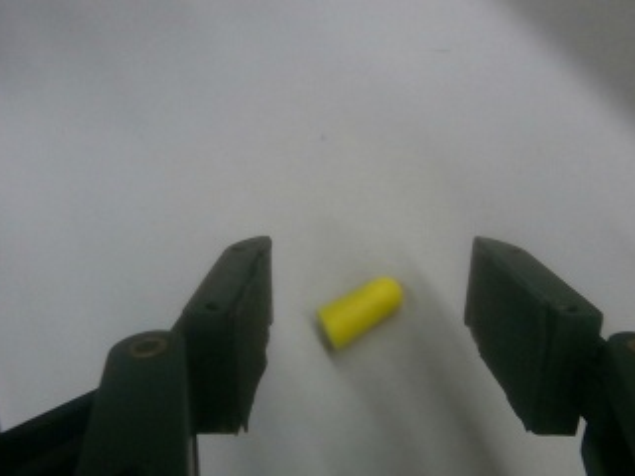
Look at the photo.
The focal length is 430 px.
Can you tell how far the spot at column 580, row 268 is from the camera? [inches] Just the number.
4.9
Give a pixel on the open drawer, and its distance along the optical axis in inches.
Open drawer not found
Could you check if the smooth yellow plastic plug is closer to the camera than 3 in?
No
